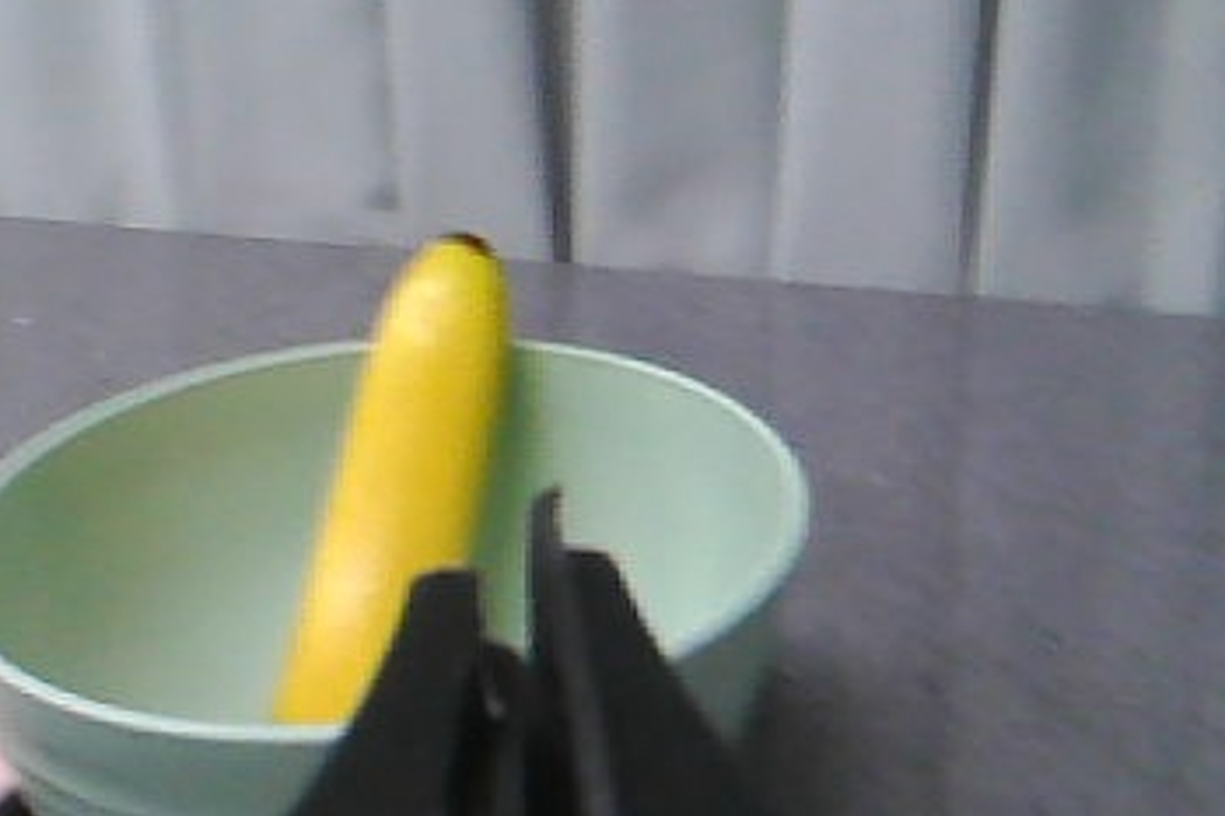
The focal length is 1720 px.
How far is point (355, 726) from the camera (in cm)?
9.1
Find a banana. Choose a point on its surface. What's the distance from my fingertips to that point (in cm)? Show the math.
Where the fingertips would meet: at (530, 695), depth ≈ 11.7 cm
Banana: at (397, 471), depth ≈ 44.3 cm
Ahead = object depth - fingertip depth = 44.3 - 11.7 = 32.6 cm
Right of the fingertips ≈ -2.6 cm
Down from the fingertips ≈ 3.2 cm
Straight-line distance = √(ahead² + right² + down²) = √(32.6² + (-2.6)² + 3.2²) = 32.9 cm
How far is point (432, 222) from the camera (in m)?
0.874
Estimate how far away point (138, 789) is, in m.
0.324
